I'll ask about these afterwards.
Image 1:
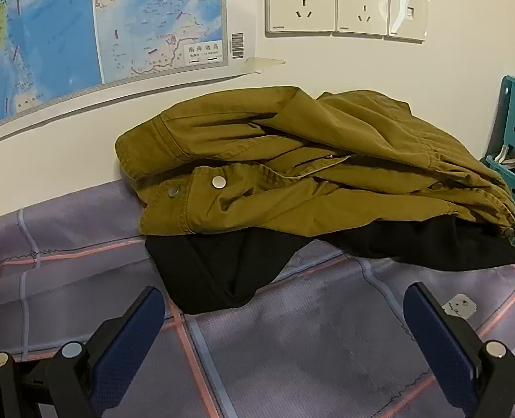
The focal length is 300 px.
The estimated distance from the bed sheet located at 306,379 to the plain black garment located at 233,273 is 11 centimetres.
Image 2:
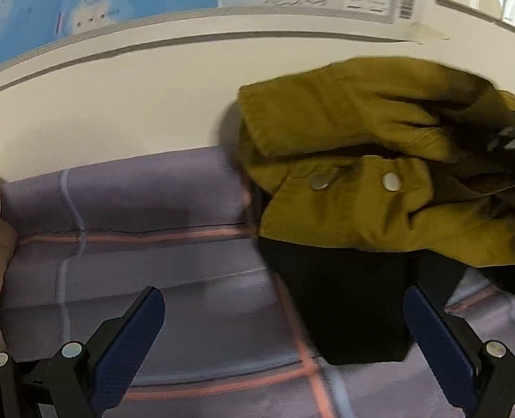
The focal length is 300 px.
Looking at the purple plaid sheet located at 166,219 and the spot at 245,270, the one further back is the purple plaid sheet located at 166,219.
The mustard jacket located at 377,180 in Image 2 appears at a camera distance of 18 centimetres.
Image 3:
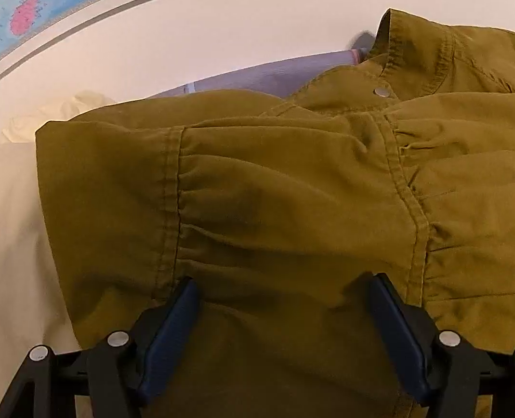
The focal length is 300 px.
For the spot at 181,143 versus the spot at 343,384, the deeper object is the spot at 181,143.
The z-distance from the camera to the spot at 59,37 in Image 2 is 18 centimetres.
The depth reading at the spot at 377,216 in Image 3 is 11 centimetres.
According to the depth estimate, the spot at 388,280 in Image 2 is 18 centimetres from the camera.
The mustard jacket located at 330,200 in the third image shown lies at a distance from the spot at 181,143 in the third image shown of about 6 centimetres.
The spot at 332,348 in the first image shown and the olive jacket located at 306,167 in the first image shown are 17 centimetres apart.
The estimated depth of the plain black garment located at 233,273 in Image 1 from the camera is 25 centimetres.
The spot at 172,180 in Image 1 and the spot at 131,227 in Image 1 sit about 9 centimetres from each other.
